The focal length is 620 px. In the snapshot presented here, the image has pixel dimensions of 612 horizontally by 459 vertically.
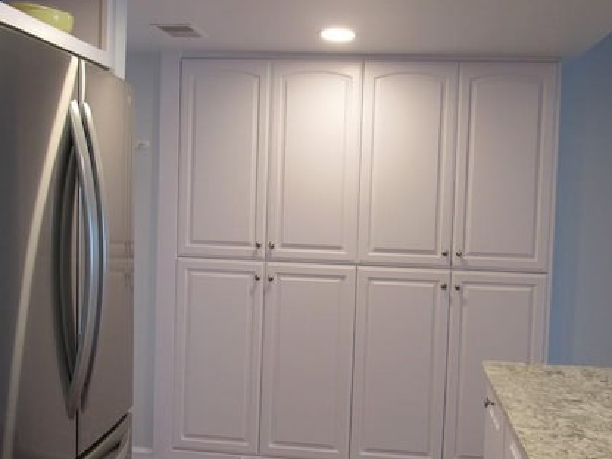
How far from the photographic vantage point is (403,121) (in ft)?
9.75

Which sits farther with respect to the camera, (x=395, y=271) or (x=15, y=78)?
(x=395, y=271)

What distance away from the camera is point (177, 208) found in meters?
3.13

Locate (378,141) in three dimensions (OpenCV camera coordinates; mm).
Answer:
(355, -425, 2987)

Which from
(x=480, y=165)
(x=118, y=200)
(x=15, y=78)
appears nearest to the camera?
(x=15, y=78)

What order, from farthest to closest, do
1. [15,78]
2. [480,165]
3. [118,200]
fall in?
[480,165], [118,200], [15,78]

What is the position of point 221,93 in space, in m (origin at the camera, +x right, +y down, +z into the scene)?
(-0.42, -0.67, 3.07)

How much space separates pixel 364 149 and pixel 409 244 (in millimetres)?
517

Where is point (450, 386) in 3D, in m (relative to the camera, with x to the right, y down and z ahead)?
(0.71, 0.77, 3.00)

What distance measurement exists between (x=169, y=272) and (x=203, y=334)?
1.17 ft

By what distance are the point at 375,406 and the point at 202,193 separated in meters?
1.37

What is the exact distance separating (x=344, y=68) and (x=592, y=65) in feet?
4.22

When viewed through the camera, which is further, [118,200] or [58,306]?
[118,200]

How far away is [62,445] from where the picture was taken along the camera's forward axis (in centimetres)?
153

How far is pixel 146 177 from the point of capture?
3.23 m

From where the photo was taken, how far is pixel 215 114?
10.1 ft

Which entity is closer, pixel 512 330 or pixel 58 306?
pixel 58 306

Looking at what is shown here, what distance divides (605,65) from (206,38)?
200 centimetres

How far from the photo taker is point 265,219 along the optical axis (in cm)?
307

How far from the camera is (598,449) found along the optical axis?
1331 millimetres

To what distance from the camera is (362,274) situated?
3030mm

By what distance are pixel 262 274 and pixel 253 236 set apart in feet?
0.64

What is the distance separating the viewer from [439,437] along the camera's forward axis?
9.92ft
